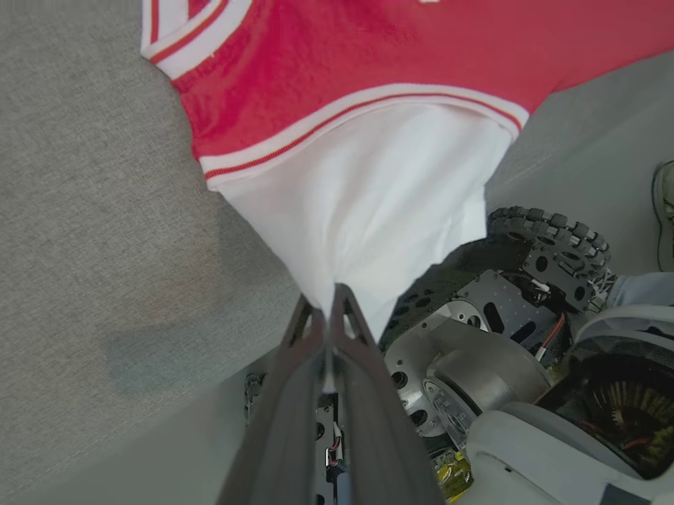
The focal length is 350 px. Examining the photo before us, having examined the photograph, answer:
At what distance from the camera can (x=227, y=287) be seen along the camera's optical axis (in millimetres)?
203

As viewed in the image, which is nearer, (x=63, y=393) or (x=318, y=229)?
(x=318, y=229)

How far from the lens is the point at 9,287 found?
164mm

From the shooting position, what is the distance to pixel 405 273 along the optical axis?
4.92 inches

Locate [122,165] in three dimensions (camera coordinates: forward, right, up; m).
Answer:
(0.172, -0.108, 0.044)

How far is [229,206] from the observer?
19.4 centimetres

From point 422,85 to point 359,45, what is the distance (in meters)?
0.040

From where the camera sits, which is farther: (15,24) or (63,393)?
(63,393)

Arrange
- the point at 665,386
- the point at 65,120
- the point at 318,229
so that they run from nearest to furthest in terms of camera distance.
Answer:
the point at 318,229 < the point at 65,120 < the point at 665,386

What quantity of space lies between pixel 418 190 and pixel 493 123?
55mm

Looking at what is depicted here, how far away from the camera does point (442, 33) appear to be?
0.562 feet

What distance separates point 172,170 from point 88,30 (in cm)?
7.5

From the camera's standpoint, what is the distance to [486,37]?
17.9 cm

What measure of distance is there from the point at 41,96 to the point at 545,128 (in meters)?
0.330

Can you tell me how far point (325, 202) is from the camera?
4.68 inches

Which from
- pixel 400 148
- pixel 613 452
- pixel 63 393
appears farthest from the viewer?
pixel 613 452

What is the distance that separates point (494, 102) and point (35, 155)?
21.6 cm

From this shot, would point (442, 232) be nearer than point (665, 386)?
Yes

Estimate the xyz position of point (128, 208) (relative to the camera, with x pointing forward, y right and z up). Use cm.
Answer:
(17.7, -10.7, 2.2)

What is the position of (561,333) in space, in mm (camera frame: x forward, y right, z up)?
(562, 363, -132)

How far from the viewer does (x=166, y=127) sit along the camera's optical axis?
176 mm

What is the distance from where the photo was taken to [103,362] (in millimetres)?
187

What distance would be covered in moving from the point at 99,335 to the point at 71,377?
27 mm
